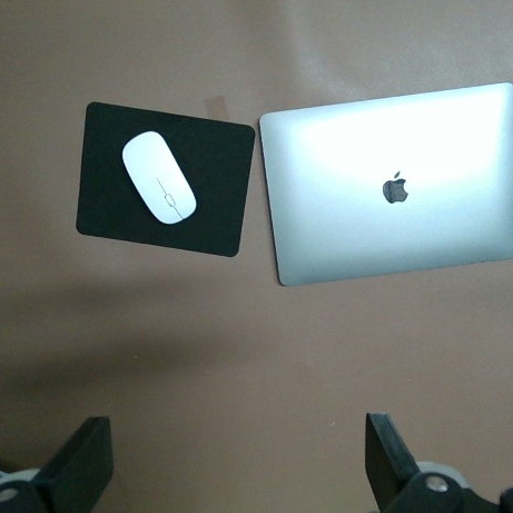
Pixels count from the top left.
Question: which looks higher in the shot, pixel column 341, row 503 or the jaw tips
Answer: the jaw tips

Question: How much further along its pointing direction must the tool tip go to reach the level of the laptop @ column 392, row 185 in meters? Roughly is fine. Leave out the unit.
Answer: 0.37

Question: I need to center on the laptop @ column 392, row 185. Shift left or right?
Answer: right

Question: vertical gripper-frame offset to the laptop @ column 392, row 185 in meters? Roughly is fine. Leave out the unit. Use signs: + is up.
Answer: 0.12

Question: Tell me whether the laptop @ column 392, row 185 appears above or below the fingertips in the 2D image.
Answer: above

